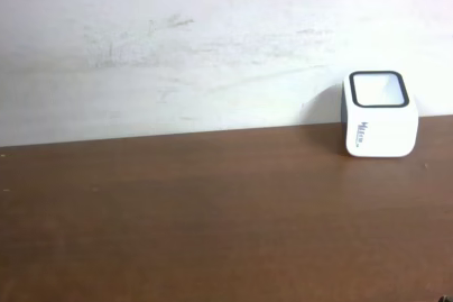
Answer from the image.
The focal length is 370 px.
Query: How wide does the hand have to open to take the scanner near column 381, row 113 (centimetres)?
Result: 9.2 centimetres
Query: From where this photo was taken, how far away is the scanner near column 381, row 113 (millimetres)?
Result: 479 millimetres
